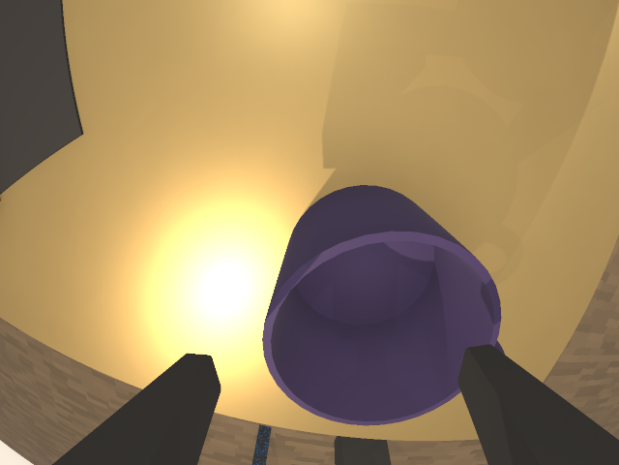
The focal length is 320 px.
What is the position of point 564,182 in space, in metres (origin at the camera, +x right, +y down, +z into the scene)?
(0.162, -0.032, 0.156)

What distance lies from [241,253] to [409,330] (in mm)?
104

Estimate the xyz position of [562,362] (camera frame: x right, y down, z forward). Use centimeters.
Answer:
(147.1, 77.3, 134.5)

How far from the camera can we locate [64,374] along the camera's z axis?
155.2cm

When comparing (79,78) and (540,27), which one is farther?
(79,78)

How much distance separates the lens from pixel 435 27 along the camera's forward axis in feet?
0.45

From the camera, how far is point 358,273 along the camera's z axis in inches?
6.95

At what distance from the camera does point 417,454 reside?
1593 mm

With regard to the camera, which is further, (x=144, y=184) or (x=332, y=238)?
(x=144, y=184)

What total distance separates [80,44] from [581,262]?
1.230ft

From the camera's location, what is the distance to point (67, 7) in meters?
0.13

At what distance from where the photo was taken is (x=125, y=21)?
13.9cm

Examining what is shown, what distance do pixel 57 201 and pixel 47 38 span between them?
0.382ft

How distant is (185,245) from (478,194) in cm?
17.3

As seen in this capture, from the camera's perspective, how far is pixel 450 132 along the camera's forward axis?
0.503 ft

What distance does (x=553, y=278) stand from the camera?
177mm
